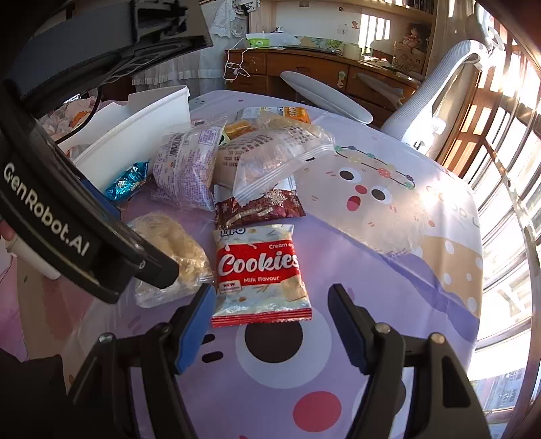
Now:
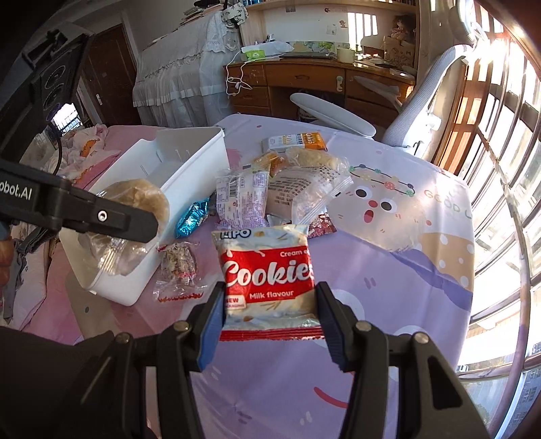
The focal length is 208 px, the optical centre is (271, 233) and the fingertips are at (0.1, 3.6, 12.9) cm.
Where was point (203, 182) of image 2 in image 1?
[153, 142]
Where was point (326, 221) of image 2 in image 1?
[292, 200]
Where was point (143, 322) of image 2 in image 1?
[61, 301]
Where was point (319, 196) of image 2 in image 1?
[281, 159]
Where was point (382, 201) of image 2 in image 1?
[374, 188]
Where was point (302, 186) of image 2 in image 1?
[258, 142]
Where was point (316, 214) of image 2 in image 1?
[276, 185]
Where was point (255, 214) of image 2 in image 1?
[193, 179]
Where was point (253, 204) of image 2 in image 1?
[193, 165]
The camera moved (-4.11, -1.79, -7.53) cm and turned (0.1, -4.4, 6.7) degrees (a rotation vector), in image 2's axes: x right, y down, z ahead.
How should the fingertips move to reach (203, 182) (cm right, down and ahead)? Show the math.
In image 1: (153, 142)
Lens distortion: too large to triangulate
Depth ≈ 30.3 cm
Right of the camera ≈ -10.6 cm
Down from the camera ≈ -7.9 cm
Offset = (right, down, depth) - fingertips = (-10.6, -7.9, 30.3) - (0.1, 3.6, 12.9) = (-10.7, -11.5, 17.4) cm
Between the fingers? no
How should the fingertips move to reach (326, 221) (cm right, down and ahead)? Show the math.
In image 1: (292, 200)
Lens distortion: small
Corrected for the turn = (292, 200) rotated by (-0.1, 4.4, -6.7) degrees = (304, 197)
Shift in y = 197 - 221 = -24 px
Pixels from centre = 197 - 233 = -36 px
Depth = (focal length × move down - pixels from centre × move ahead) / shift = (208 × (-1.79) - (-36) × (-7.53)) / (-24) = (-372.32 - 271.08) / (-24) = -643.4 / (-24) = 26.8 cm
Right of the camera = (x - centre x) × depth / focal length = (326 - 271) × 26.8 / 208 = 7.1 cm
Down from the camera = (y - centre y) × depth / focal length = (221 - 233) × 26.8 / 208 = -1.5 cm
Offset = (right, down, depth) - fingertips = (7.1, -1.5, 26.8) - (0.1, 3.6, 12.9) = (7.0, -5.1, 13.9) cm
Between the fingers? no
